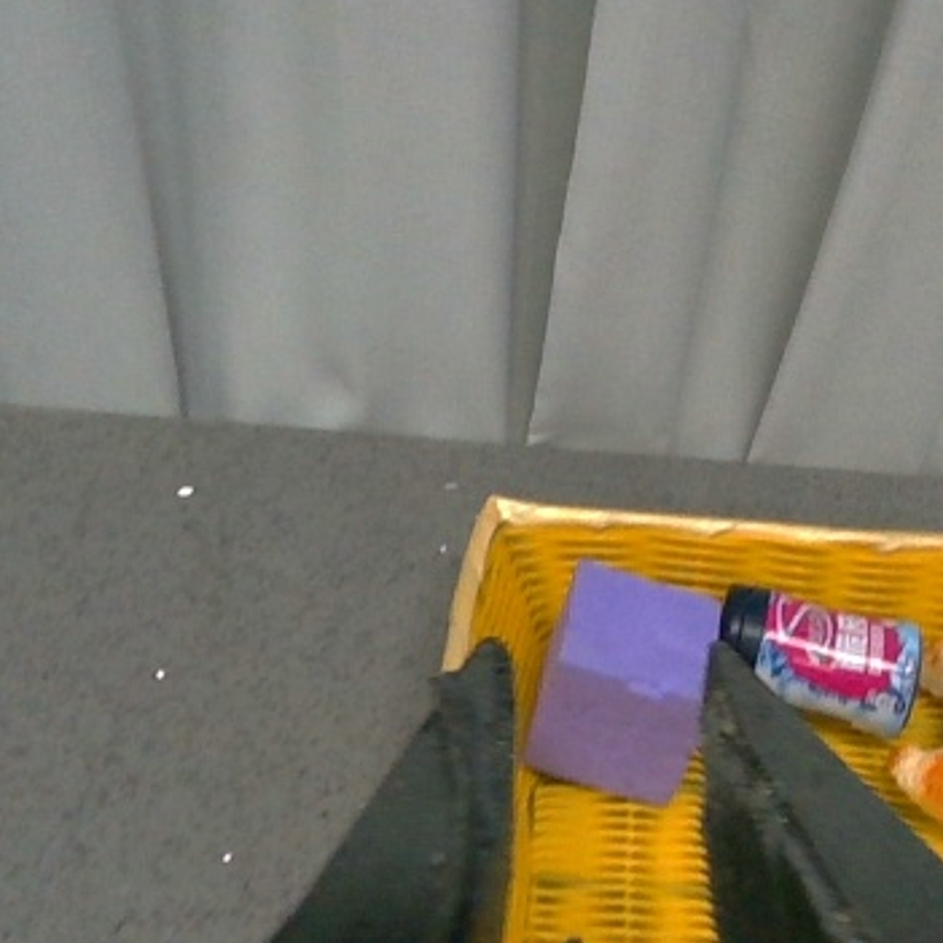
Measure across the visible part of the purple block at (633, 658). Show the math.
True span ≈ 7.9 cm
Endpoints: (597, 786), (655, 584)
Span in the image = √((655 − 597)² + (786 − 584)²) = 210 px
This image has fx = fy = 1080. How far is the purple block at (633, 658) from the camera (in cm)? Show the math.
Distance = focal length × true span ÷ span in the image = 1080 × 7.9 ÷ 210 = 40.6 cm
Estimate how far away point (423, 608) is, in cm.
50.2
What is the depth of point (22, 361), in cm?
59.6
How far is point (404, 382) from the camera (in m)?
0.596
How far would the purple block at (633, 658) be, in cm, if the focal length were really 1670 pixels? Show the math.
Distance = focal length × true span ÷ span in the image = 1670 × 7.9 ÷ 210 = 62.8 cm
